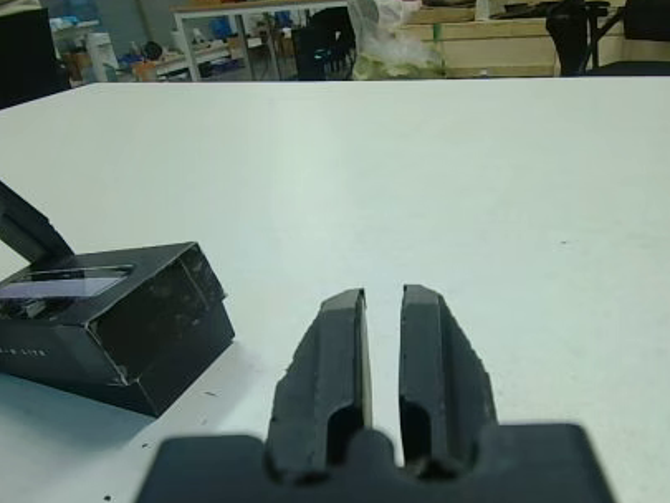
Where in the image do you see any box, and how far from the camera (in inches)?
(x=126, y=344), 6.7 inches
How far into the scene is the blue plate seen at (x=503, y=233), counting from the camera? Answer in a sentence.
This image doesn't seem to have a blue plate in it.
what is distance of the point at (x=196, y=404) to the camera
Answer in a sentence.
The depth is 7.3 inches.
